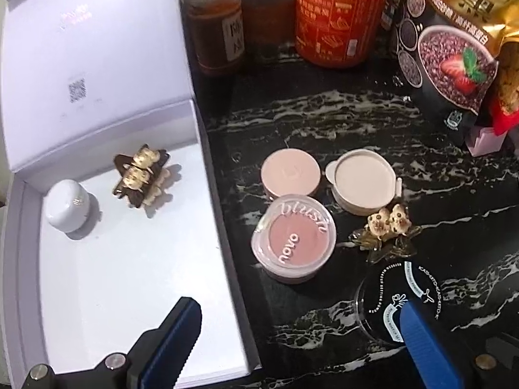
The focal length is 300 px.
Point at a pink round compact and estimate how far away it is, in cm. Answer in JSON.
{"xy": [294, 237], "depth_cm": 19.1}
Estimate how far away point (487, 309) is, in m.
0.236
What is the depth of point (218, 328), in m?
0.218
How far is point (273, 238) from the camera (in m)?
0.191
